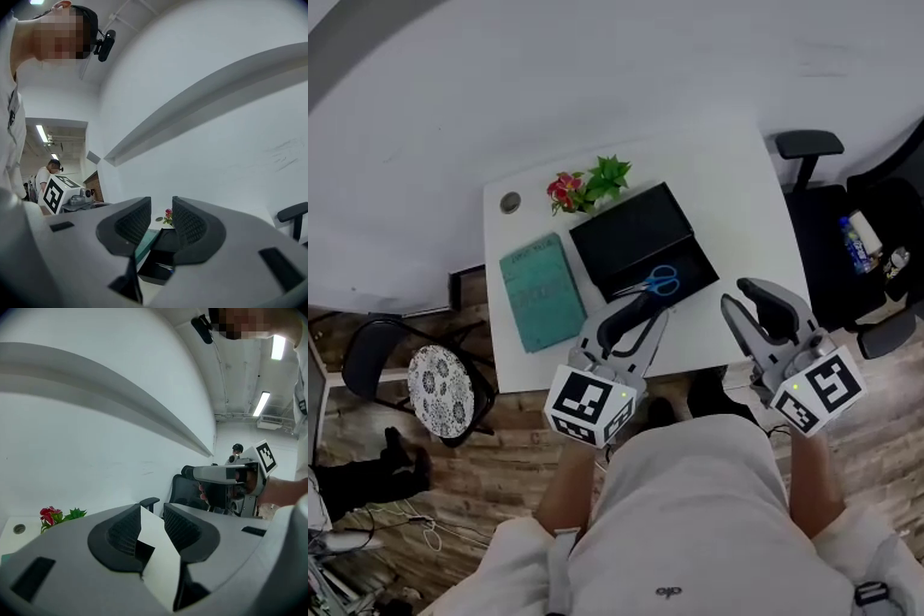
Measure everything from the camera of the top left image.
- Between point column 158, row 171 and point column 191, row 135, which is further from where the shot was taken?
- point column 158, row 171
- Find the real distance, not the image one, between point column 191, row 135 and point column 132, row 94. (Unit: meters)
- 0.562 m
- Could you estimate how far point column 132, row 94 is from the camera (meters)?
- 0.654 m
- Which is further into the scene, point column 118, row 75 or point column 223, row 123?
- point column 118, row 75
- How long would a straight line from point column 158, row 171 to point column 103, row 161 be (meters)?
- 0.815 m
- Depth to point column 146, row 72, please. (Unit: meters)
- 0.548 m
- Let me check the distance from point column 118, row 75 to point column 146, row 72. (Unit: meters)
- 0.602 m
